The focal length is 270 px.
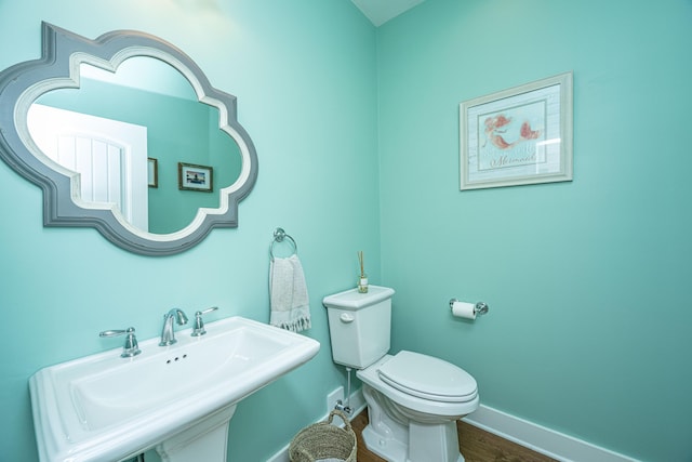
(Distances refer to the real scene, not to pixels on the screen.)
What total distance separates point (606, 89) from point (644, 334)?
1.12m

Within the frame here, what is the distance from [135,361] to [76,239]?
1.31ft

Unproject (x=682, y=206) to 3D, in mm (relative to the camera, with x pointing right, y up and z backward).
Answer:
(1390, 103, -1126)

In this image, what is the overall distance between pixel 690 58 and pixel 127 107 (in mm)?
2159

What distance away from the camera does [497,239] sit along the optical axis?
60.8 inches

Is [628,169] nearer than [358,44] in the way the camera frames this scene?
Yes

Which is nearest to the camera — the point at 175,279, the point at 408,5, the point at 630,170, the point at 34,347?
the point at 34,347

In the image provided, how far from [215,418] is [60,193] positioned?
2.52ft

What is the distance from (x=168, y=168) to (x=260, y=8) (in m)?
0.88

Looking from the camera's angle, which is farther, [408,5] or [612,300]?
[408,5]

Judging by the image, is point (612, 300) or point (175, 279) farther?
point (612, 300)

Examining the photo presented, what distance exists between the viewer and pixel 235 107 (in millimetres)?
1157

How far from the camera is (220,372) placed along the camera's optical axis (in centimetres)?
93

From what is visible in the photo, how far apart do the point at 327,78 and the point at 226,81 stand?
652 mm

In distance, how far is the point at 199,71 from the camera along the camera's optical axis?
1053mm

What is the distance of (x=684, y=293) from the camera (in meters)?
1.13

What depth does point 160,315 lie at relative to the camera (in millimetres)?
951

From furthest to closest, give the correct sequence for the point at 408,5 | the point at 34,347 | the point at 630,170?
the point at 408,5 > the point at 630,170 > the point at 34,347

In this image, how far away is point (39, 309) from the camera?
746 mm

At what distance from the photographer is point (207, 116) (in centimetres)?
110

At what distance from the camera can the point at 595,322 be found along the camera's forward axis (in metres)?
1.30

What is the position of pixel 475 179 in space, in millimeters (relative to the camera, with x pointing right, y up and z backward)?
(755, 303, -1594)

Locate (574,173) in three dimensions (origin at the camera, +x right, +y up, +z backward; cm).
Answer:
(111, 28, -133)
